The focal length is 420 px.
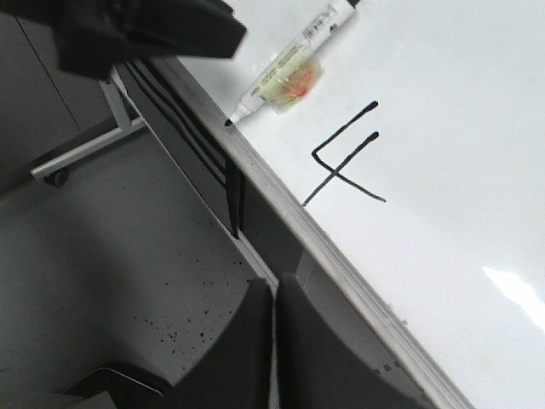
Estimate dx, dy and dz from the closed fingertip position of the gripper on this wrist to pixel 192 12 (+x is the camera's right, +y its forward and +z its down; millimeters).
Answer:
(-42, 88, -121)

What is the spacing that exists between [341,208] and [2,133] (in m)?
1.09

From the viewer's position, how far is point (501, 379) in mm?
248

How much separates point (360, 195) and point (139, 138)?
4.116 ft

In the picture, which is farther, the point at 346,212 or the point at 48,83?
the point at 48,83

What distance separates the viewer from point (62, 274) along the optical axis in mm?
1188

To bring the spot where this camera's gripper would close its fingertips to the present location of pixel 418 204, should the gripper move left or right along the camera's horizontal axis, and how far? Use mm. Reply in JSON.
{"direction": "right", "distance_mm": 92}

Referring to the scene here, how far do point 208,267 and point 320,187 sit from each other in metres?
0.96

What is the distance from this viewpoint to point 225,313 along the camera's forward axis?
1.16 meters

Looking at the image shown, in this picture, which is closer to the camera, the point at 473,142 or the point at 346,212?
the point at 473,142

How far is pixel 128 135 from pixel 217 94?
3.775ft

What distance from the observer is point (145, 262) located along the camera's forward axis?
1.22 meters

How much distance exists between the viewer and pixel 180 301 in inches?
46.08

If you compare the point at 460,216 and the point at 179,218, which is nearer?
the point at 460,216

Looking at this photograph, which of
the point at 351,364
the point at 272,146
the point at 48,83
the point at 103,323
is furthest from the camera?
the point at 103,323

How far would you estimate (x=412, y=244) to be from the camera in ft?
0.90

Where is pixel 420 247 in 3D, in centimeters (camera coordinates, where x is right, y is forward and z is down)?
(9.3, 27.1, 3.4)

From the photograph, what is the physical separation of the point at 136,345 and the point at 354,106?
1026mm

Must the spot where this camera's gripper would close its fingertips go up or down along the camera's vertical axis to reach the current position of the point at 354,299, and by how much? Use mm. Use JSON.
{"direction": "down", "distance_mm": 40}

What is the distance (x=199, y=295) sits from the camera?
3.873 ft

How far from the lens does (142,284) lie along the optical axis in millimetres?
1188

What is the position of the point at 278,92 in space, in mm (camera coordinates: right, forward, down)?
(2, 306, -76)

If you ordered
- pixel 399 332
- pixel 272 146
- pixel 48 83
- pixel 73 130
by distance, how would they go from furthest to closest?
pixel 73 130 → pixel 48 83 → pixel 272 146 → pixel 399 332

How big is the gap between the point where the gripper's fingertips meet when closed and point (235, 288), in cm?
110.7

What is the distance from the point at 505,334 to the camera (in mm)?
247

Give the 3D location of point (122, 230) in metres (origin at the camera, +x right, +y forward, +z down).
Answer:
(-0.463, 1.259, 0.105)

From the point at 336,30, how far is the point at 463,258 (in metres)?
0.18
